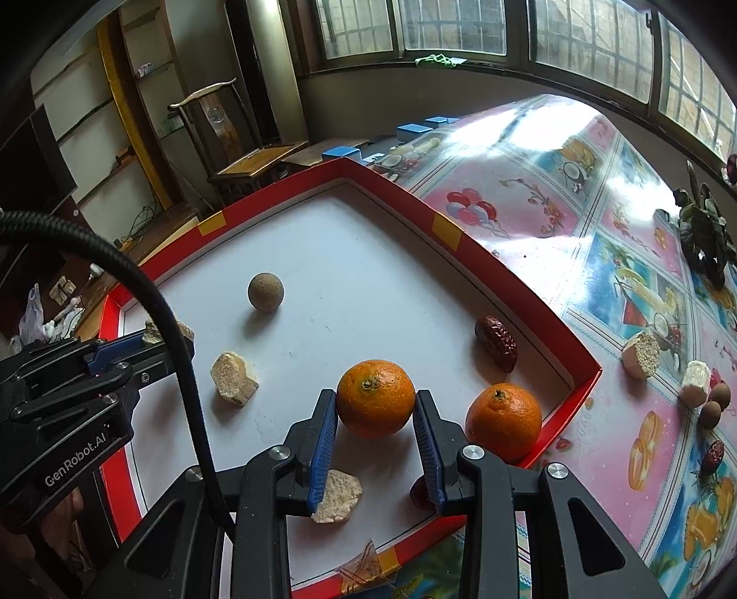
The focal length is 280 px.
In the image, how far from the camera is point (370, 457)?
122 millimetres

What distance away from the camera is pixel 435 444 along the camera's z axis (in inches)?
3.22

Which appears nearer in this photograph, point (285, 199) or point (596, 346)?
point (596, 346)

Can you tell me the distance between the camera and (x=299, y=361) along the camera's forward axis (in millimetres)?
151

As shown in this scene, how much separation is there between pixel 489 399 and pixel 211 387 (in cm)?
14.7

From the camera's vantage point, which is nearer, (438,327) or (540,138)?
(438,327)

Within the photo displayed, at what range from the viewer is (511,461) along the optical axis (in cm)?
9.9

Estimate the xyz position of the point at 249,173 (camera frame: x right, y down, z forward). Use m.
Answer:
(-0.554, -0.706, 1.072)

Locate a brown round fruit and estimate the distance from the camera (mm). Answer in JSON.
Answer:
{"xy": [266, 291], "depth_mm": 156}

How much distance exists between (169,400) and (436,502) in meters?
0.165

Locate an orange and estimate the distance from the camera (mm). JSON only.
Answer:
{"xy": [376, 397], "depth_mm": 107}

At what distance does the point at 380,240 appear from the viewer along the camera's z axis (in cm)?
19.8

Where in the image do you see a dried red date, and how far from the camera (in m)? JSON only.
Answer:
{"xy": [496, 343], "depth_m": 0.134}

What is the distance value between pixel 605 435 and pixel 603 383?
34mm

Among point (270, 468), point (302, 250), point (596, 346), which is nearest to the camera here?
point (270, 468)

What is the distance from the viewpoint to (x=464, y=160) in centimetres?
23.5

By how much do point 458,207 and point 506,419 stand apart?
188mm

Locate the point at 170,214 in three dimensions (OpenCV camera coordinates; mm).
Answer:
(-1257, -712, 1354)

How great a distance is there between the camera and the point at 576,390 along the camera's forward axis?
0.383 ft

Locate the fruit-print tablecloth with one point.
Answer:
(613, 221)

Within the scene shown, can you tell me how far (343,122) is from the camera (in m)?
1.385

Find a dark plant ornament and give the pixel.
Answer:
(705, 235)
